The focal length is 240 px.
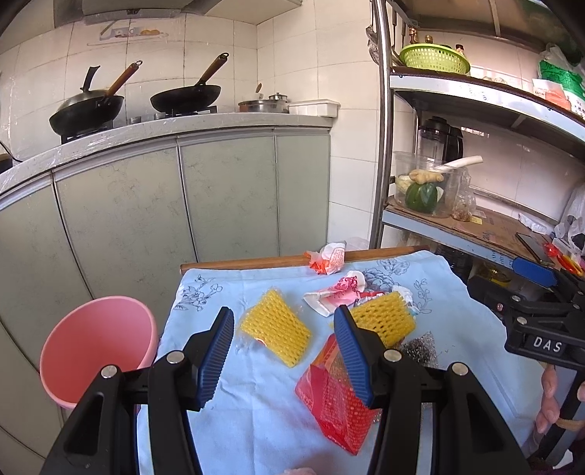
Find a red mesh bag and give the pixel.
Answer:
(338,406)

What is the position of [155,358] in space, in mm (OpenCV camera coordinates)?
(-171, 149, 233)

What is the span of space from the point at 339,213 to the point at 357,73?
29.60 inches

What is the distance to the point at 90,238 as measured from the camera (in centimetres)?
49.4

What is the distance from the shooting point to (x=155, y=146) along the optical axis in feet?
1.883

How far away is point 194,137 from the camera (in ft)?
2.159

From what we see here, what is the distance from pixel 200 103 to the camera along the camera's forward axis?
0.812 m

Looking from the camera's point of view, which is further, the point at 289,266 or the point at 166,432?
the point at 289,266

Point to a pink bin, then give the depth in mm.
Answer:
(95, 345), 295 mm

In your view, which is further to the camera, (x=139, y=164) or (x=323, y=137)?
(x=323, y=137)

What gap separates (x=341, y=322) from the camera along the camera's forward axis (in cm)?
10.7

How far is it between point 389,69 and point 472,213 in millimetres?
489

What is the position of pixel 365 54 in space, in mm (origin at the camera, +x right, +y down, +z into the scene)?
(344, -860, 833)

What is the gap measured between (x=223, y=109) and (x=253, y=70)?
1.223ft

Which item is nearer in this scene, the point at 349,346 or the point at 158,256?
the point at 349,346

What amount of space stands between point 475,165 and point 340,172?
67.6cm

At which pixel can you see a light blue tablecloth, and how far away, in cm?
(249, 406), 19.4 cm

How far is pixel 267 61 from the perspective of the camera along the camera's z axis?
121.4cm

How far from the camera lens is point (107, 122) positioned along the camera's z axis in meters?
0.588

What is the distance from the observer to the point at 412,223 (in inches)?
23.65
